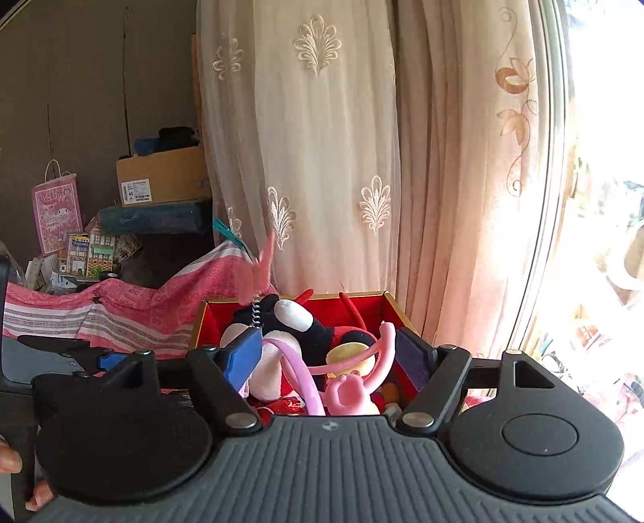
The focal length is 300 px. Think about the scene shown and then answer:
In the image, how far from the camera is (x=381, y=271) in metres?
0.564

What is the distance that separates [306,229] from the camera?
19.34 inches

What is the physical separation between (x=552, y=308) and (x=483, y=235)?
1.206 ft

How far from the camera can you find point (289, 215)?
18.86 inches

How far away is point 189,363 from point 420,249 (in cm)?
60.8

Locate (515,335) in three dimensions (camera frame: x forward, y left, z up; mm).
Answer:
(733, -532, -217)

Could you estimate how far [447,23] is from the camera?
0.409m

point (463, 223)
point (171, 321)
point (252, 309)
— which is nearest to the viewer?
point (252, 309)

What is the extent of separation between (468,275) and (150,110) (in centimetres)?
107.2

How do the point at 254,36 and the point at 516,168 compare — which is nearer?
the point at 254,36

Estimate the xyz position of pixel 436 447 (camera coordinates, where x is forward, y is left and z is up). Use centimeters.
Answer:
(4.4, -1.9, -3.3)

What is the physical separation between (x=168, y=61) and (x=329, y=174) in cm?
79.7

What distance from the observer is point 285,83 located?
1.287 feet

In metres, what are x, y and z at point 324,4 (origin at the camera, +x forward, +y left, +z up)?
(0.342, 0.011, 0.399)

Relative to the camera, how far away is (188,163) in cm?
57.5

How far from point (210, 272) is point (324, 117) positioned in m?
0.346

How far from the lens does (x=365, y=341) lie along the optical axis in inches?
10.89

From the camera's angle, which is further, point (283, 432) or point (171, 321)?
point (171, 321)

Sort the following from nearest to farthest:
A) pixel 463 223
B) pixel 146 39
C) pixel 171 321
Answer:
pixel 463 223
pixel 171 321
pixel 146 39

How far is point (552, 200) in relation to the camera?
0.544 m

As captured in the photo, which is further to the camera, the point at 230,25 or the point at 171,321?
the point at 171,321

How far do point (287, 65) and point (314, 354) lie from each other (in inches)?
15.67

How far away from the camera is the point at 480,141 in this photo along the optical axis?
1.440ft
